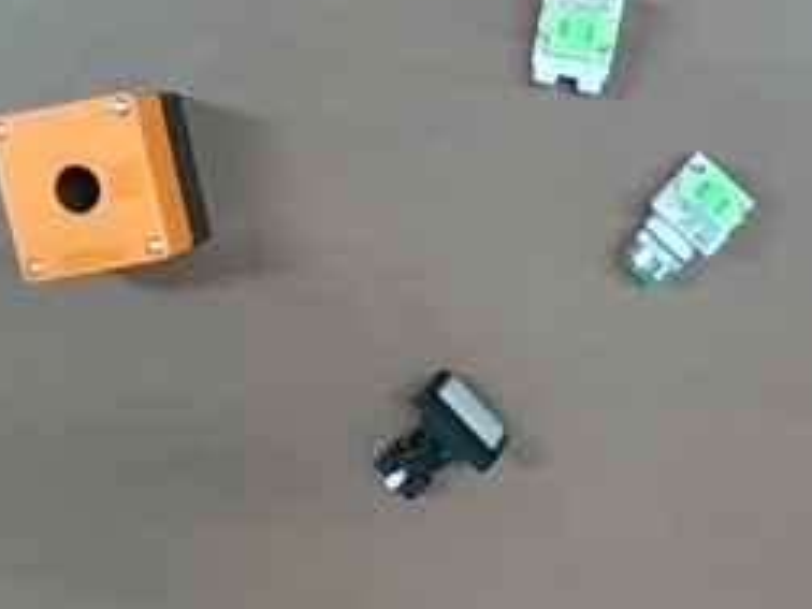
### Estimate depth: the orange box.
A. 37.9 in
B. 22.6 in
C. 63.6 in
B

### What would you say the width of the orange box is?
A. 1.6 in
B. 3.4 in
B

